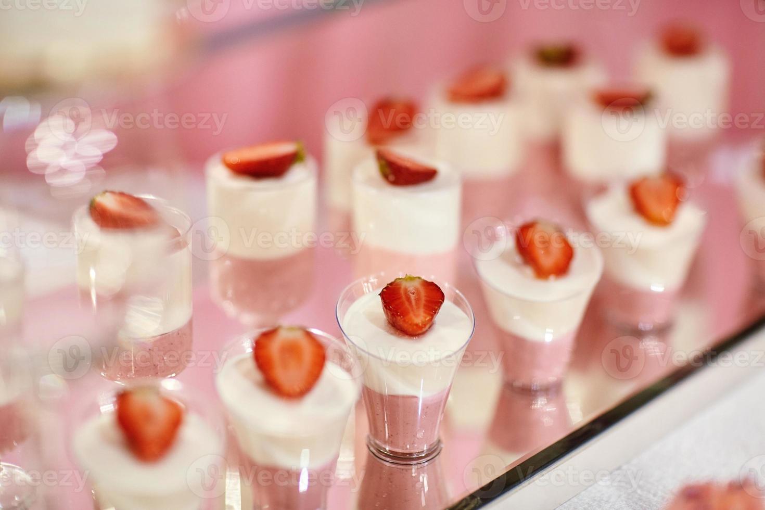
Please report the distance between the lens and the clear glass cup @ (404,379). From where the picture was taken, the clear glass cup @ (404,379) is about 447 millimetres away.
What's the depth to the layered dessert cup @ (136,283)? From the lens, the layered dessert cup @ (136,283) is about 491 millimetres away.
How far away from the viewer does the sliced strawberry half @ (265,159) sit? The sliced strawberry half @ (265,159) has a depth from the camera of 551 millimetres.
The point at (313,372) and the glass cup rim @ (401,275): which one is nearer to the camera? Comparing how far the point at (313,372) and the glass cup rim @ (401,275) are from the camera, the nearer is the point at (313,372).
Give me the depth of the point at (151,405). Seen from the camera, the point at (151,405) lies at a depth of 417 millimetres.
